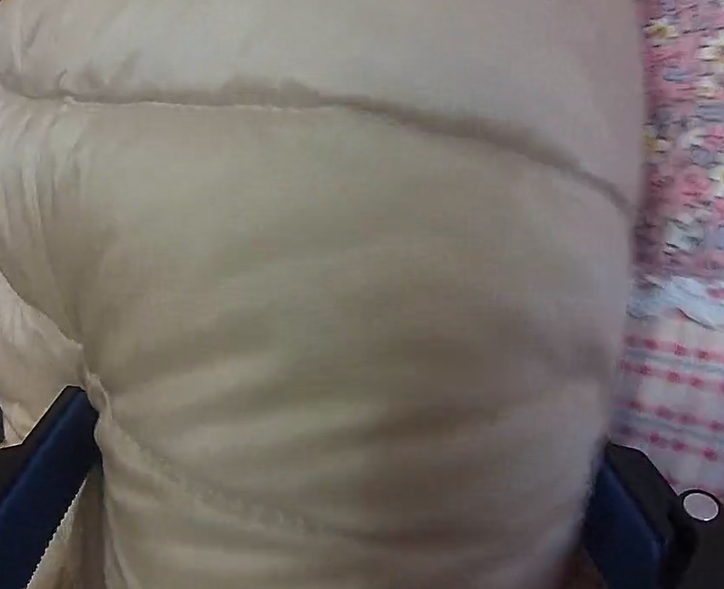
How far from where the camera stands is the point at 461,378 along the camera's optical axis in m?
0.07

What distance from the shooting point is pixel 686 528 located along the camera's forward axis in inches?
2.42

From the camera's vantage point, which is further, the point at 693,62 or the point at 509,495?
the point at 693,62

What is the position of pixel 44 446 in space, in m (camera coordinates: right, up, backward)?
(-0.056, -0.028, -0.079)

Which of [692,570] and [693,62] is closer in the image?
[692,570]

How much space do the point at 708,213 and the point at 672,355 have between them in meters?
0.03

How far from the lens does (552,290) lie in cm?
6.7

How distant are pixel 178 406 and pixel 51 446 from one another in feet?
0.11

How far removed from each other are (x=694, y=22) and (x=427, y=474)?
113 millimetres

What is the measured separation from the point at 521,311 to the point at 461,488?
2.4 centimetres

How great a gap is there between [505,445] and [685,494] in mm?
35

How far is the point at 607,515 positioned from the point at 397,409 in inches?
1.82

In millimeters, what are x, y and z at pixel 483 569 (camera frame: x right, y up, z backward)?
(19, -41, -70)

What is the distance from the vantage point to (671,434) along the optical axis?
0.283 feet

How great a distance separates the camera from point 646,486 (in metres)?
0.07

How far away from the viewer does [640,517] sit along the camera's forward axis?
68mm

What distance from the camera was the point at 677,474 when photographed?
0.08 meters

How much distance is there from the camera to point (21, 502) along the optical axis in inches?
2.73

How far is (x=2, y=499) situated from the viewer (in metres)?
0.07

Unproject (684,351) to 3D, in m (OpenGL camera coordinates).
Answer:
(0.061, -0.012, -0.087)
